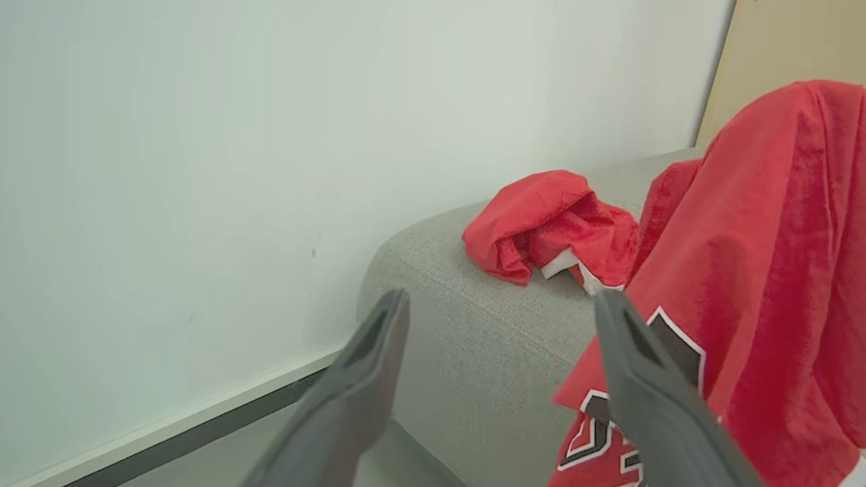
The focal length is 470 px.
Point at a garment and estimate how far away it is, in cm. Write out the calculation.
Location: (547, 228)
Edge pixels: (545, 276), (557, 171)
Size in the image = √((557 − 545)² + (276 − 171)²) = 106 px
True size ≈ 11.6 cm
Distance from the camera = focal length × true size / size in the image = 470 × 11.6 / 106 = 51.4 cm
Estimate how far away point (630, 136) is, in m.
1.234
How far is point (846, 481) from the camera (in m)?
0.211
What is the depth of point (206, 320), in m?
0.598
